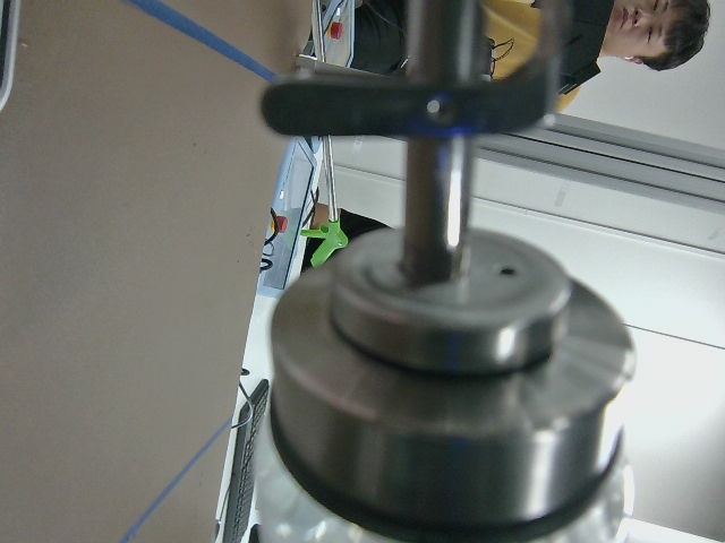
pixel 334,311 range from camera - 13.9 cm
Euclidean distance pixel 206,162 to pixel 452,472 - 35.7 cm
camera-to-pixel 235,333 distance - 59.2 cm
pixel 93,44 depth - 25.6 cm
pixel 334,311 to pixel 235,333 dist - 47.7 cm
